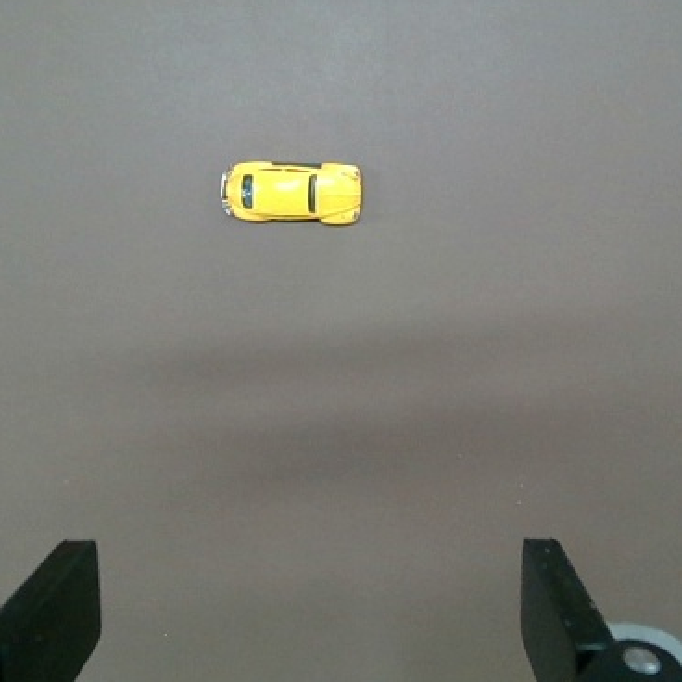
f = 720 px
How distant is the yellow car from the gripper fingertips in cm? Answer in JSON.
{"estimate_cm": 41.4}
